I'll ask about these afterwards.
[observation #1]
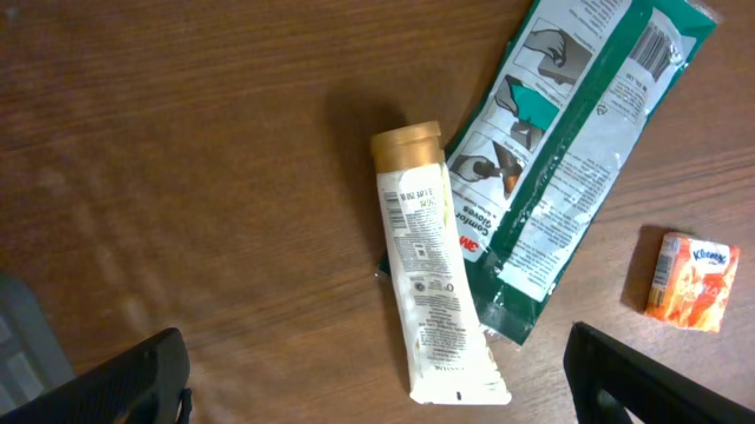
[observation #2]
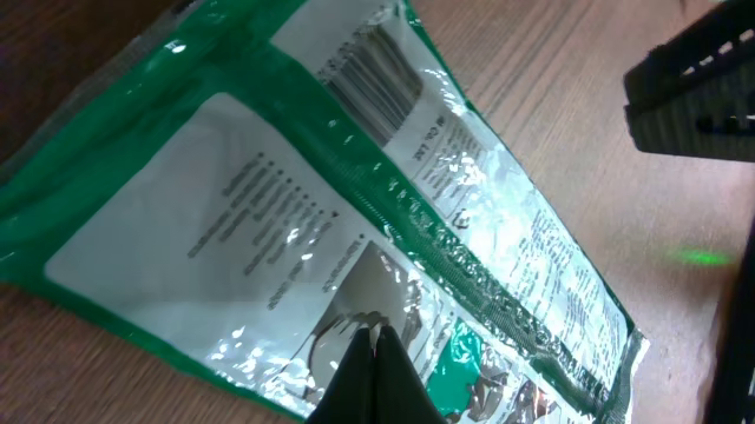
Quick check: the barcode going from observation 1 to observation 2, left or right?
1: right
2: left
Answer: 2: left
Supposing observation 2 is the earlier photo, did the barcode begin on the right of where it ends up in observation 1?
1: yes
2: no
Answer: 2: no
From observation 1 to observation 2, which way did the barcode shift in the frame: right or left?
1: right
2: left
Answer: 2: left
